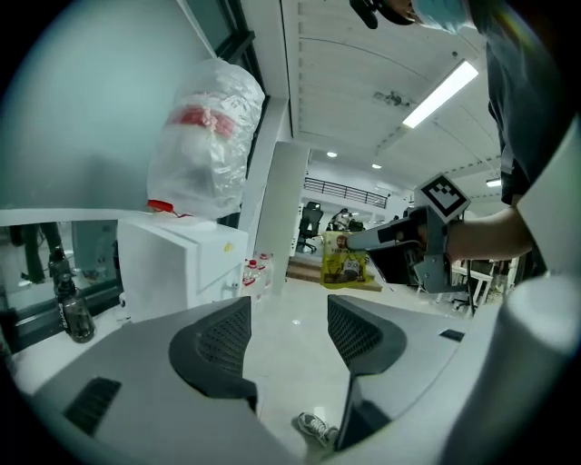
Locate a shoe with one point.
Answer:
(312, 425)

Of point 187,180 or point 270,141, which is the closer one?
point 187,180

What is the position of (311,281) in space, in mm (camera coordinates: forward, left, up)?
(2291, -372, -873)

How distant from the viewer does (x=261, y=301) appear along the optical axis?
49.82 inches

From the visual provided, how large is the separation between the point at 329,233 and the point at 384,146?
10.589 feet

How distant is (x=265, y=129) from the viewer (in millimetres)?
1501

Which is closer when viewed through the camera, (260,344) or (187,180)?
(187,180)

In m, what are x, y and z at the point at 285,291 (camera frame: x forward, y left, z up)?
(1.753, 0.066, -0.821)

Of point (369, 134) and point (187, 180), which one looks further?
point (369, 134)

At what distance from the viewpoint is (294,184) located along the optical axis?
1.52m

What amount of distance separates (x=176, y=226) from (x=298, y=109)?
267.9 cm

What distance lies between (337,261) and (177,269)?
0.28m

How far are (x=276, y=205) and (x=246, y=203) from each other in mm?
358

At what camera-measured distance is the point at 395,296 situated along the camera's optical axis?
2.16 m

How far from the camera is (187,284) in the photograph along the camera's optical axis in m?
0.20

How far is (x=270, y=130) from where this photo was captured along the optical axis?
150.0 centimetres

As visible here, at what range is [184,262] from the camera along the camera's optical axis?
19.5cm

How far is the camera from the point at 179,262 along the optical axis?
0.641 feet
